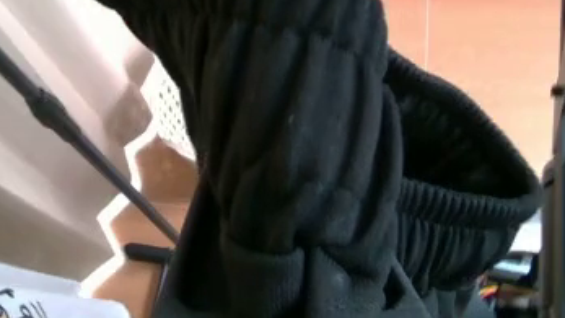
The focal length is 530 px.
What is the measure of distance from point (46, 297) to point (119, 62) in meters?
0.77

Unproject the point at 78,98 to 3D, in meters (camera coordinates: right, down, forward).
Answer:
(-0.456, -0.135, 1.154)

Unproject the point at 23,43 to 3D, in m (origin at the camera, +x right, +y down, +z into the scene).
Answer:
(-0.471, -0.211, 0.928)

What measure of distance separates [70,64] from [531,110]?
116.2 cm

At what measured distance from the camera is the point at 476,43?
5.145ft

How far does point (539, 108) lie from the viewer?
1460 millimetres

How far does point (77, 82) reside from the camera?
3.736 ft

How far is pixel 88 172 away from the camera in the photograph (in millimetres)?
1201

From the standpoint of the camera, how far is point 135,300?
129.4 centimetres

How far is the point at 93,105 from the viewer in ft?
4.03

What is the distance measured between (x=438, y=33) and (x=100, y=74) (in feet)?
3.18

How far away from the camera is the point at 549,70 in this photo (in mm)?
1499

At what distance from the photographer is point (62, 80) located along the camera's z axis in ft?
3.53

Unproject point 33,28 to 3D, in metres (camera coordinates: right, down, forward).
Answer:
(-0.464, -0.244, 0.953)

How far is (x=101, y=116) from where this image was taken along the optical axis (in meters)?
1.27
